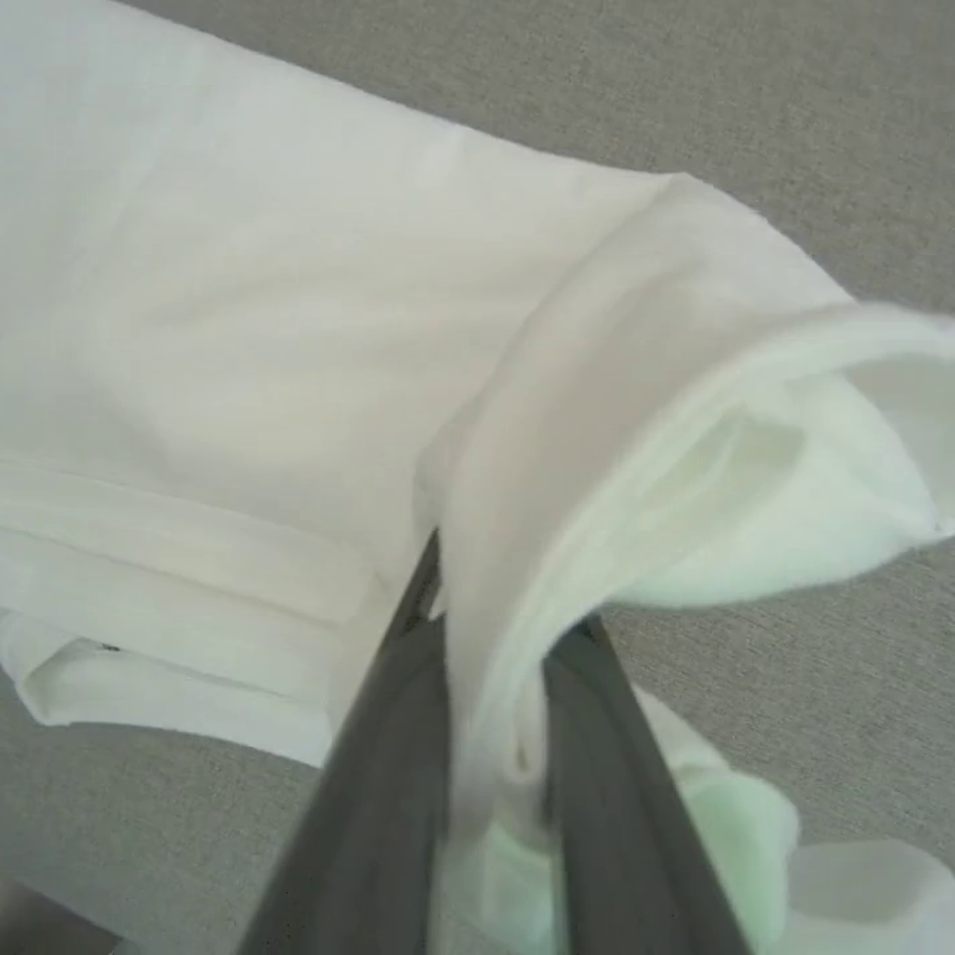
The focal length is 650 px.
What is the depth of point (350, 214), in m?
0.197
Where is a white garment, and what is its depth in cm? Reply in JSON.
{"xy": [260, 307], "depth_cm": 19.5}
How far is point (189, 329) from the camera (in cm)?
19.4
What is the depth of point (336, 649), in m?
0.190
